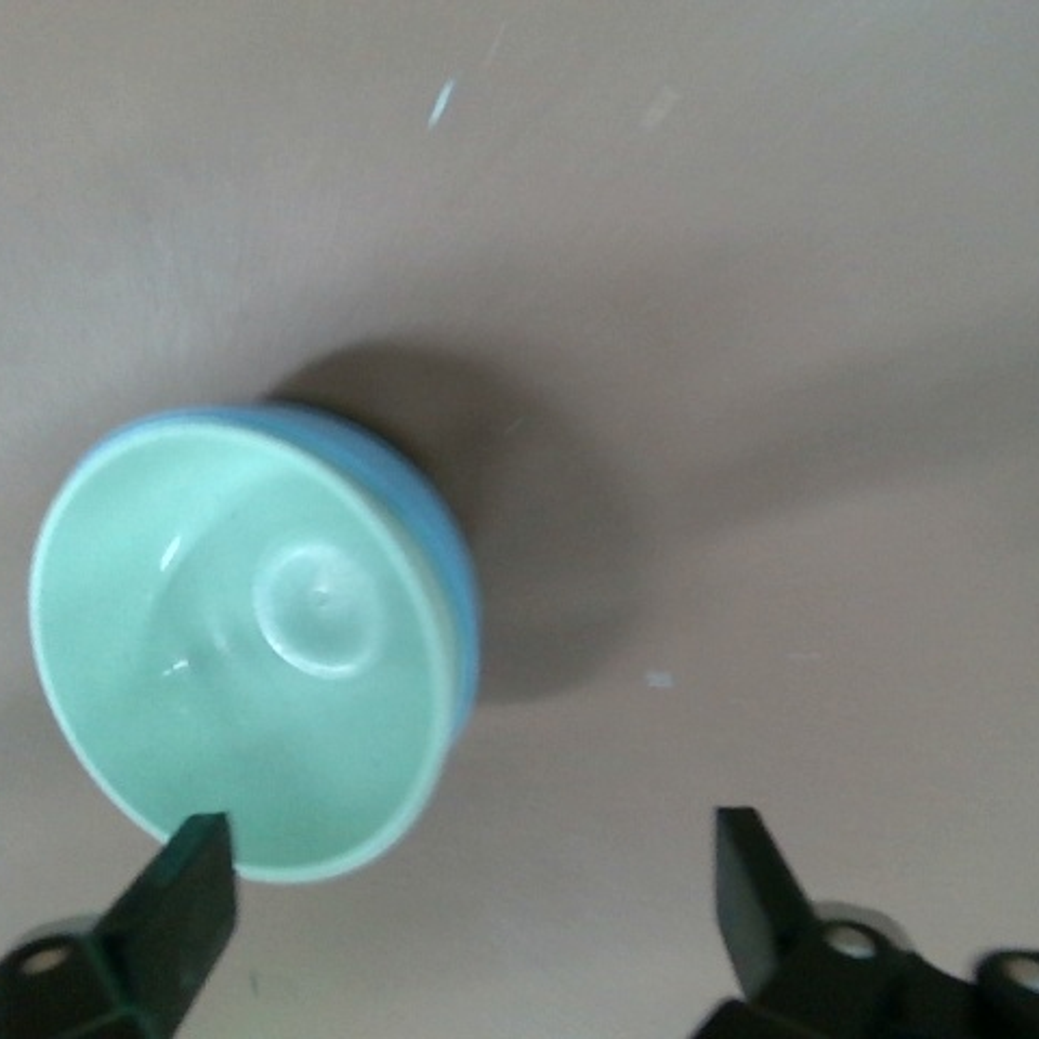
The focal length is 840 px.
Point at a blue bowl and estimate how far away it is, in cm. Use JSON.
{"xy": [449, 550], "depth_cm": 24.1}
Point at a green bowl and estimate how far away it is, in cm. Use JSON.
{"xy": [243, 650], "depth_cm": 27.7}
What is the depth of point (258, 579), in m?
0.27
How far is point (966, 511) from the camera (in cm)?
23.7
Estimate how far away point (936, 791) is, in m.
0.28
